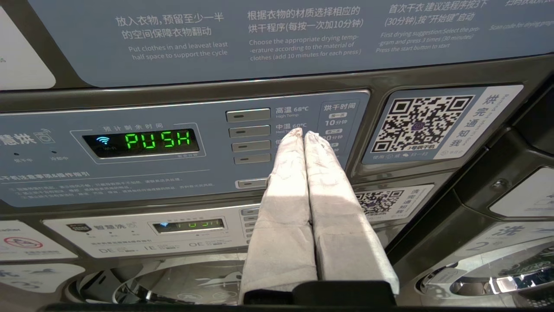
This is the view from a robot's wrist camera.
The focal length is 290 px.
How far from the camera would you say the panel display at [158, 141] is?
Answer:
~19.0 cm
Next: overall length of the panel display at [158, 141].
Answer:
~7.0 cm
